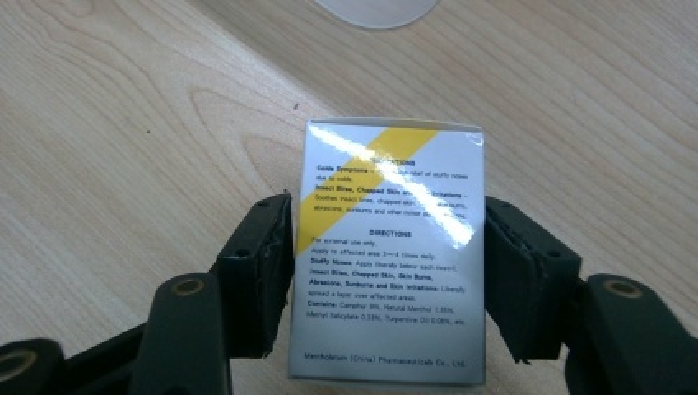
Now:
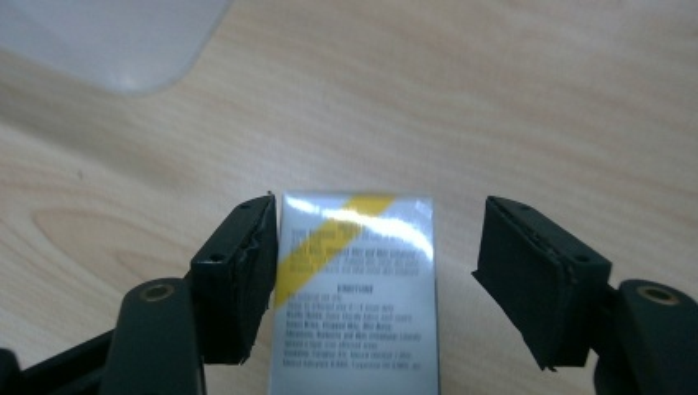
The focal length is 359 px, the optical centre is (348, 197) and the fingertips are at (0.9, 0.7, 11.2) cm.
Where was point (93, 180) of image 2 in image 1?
[304, 111]
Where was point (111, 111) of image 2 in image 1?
[336, 41]
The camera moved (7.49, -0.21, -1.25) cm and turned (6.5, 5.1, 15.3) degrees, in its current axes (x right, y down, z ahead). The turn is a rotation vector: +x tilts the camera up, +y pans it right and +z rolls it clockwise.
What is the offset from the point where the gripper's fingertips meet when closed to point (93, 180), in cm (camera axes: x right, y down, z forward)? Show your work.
Match in image 1: (304, 111)
Lens distortion: small
Corrected for the turn = (304, 111) rotated by (-6.5, -5.1, -15.3) degrees = (257, 170)
Shift in x = 257 − 93 = 164 px
Pixels from centre = 257 − 348 = -91 px
Depth = (focal length × move right − pixels from centre × move ahead) / shift = (359 × 7.49 − (-91) × (-1.25)) / 164 = (2688.91 − 113.75) / 164 = 2575.16 / 164 = 15.7 cm
Right of the camera ≈ -11.3 cm
Down from the camera ≈ -0.7 cm
Offset = (right, down, depth) − fingertips = (-11.3, -0.7, 15.7) − (0.9, 0.7, 11.2) = (-12.2, -1.4, 4.5) cm
If I closed now, would that point be between the fingertips? no
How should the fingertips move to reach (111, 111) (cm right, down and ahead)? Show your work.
Match in image 1: (336, 41)
Lens distortion: small
Corrected for the turn = (336, 41) rotated by (-6.5, -5.1, -15.3) degrees = (271, 98)
Shift in x = 271 − 111 = 160 px
Pixels from centre = 271 − 348 = -77 px
Depth = (focal length × move right − pixels from centre × move ahead) / shift = (359 × 7.49 − (-77) × (-1.25)) / 160 = (2688.91 − 96.25) / 160 = 2592.66 / 160 = 16.2 cm
Right of the camera = (x − centre x) × depth / focal length = (111 − 348) × 16.2 / 359 = -10.7 cm
Down from the camera = (y − centre y) × depth / focal length = (111 − 197) × 16.2 / 359 = -3.9 cm
Offset = (right, down, depth) − fingertips = (-10.7, -3.9, 16.2) − (0.9, 0.7, 11.2) = (-11.6, -4.6, 5.0) cm
If I closed now, would that point be between the fingertips? no
